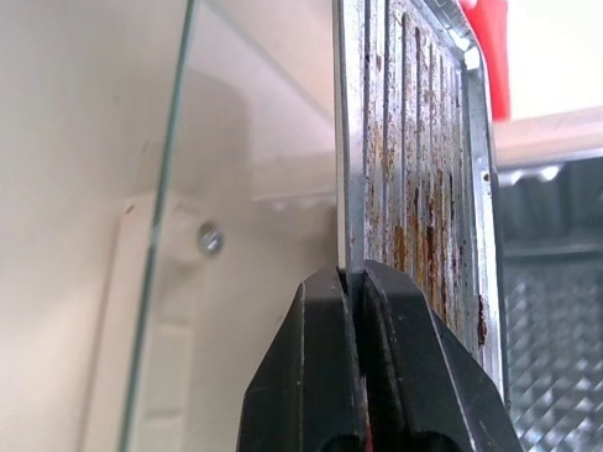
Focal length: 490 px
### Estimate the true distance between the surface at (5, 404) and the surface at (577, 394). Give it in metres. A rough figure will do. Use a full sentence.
A string stretched from the surface at (5, 404) to the surface at (577, 394) would measure 0.33 metres.

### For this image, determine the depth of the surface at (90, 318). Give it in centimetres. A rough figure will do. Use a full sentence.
Along the camera's viewing axis, the surface at (90, 318) is 17 centimetres out.

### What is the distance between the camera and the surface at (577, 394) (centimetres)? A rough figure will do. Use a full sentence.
From where the picture was taken, the surface at (577, 394) is about 32 centimetres away.

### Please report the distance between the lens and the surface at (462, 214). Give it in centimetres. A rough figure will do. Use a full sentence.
Seen from the camera, the surface at (462, 214) lies at a depth of 18 centimetres.

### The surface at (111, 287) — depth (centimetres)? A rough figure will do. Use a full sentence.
Looking through the camera, the surface at (111, 287) is about 18 centimetres away.

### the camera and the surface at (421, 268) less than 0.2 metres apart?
yes

